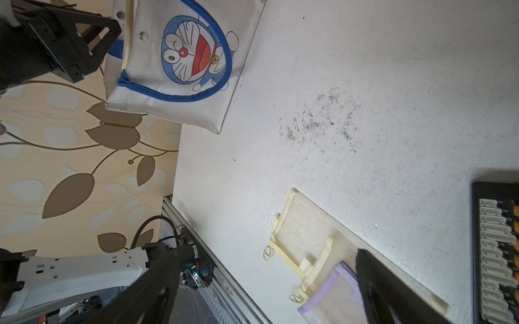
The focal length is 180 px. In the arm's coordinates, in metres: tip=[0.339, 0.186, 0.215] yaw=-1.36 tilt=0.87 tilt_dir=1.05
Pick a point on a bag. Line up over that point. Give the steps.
Bag: at (241, 64)
Going straight down, the gripper lands at: (365, 208)
Gap right in the picture: about -0.262 m
Gap up in the picture: about 0.290 m
Picture right, in the arm's axes = (cos(yaw), sin(yaw)) = (cos(-1.36), sin(-1.36)) = (0.209, -0.978)
Picture up, in the arm's axes = (-sin(yaw), cos(yaw)) = (0.978, 0.209)
Move = gap right * picture right + gap up * picture up = -0.262 * (0.209, -0.978) + 0.290 * (0.978, 0.209) = (0.229, 0.317) m
Goal = tip + move = (0.339, 0.186) + (0.229, 0.317) = (0.568, 0.503) m
Distance to move = sqrt(0.229^2 + 0.317^2) = 0.391 m
Lined up before the move (within 0.02 m)? 0.391 >= 0.02, so no
